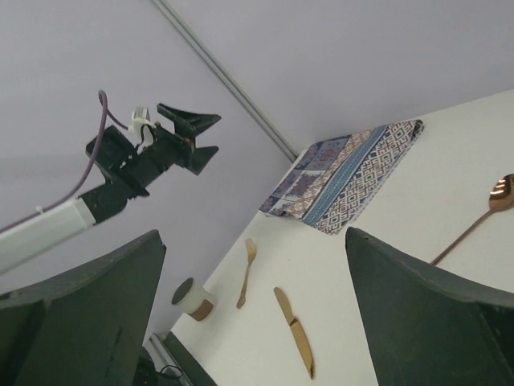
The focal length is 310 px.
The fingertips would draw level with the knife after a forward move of 6 centimeters.
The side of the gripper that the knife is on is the right.
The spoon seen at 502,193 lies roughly 41 centimeters from the fingertips.
